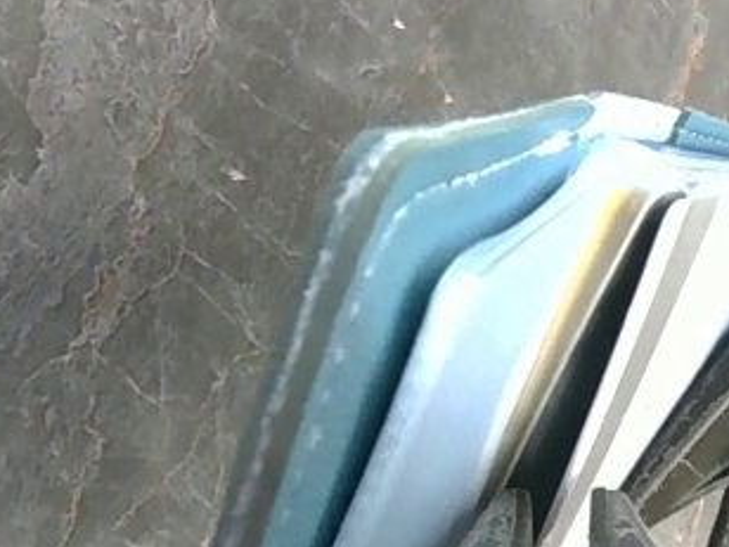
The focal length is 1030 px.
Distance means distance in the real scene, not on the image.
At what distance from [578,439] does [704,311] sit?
36mm

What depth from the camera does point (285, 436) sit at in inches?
3.82

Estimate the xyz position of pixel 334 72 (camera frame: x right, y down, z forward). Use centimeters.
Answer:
(-0.6, -4.8, 25.8)

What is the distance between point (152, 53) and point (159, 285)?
4.7 cm

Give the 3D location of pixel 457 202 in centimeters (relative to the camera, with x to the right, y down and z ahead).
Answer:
(0.9, -0.7, 10.1)

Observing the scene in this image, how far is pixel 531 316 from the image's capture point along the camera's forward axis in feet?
0.391

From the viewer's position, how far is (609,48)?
35.5 centimetres

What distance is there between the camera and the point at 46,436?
194mm

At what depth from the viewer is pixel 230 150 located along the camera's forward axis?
23.2 cm

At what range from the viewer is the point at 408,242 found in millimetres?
96

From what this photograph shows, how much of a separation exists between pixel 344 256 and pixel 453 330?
1.7cm

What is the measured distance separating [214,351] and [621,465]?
90mm

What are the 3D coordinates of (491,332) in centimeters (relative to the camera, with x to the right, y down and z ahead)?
(1.4, 0.6, 11.2)

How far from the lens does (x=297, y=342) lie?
9.5 cm

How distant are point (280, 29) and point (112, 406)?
9.6 cm

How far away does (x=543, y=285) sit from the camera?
117 millimetres

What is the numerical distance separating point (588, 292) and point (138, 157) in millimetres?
116

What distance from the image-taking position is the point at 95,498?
0.197m
